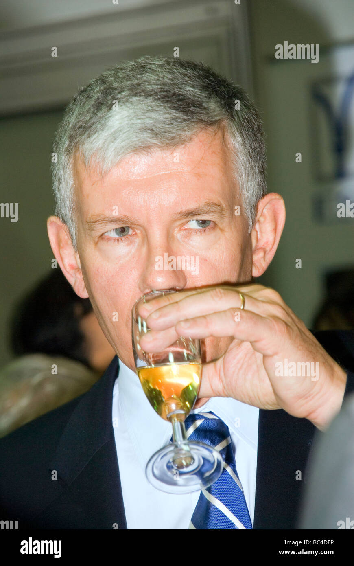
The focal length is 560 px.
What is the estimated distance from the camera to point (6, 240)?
4.36 meters

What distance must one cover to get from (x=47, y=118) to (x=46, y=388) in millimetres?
2252

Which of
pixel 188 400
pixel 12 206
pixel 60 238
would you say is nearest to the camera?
pixel 188 400

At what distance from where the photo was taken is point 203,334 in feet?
3.27

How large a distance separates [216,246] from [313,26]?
2.79m

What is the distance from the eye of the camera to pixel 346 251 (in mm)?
3988

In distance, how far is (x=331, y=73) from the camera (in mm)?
3838

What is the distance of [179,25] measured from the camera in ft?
12.1

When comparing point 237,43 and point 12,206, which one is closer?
point 237,43

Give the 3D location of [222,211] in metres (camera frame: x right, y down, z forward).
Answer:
(0.12, -0.18, 1.43)

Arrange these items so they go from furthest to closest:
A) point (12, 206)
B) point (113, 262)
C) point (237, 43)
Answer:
point (12, 206), point (237, 43), point (113, 262)

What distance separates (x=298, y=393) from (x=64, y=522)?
0.71 metres

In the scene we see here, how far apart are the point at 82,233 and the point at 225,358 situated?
1.67 feet

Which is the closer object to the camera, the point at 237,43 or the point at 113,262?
the point at 113,262

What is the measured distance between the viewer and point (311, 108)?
389cm

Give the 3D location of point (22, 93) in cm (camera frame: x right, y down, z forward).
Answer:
(-112, -138, 408)

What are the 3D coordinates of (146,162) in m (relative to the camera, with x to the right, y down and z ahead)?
(-0.07, -0.29, 1.36)

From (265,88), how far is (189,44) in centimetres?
59

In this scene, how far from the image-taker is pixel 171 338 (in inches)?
39.6

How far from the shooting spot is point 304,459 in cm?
140

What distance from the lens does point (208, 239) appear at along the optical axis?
1409 mm

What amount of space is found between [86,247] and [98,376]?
173 cm
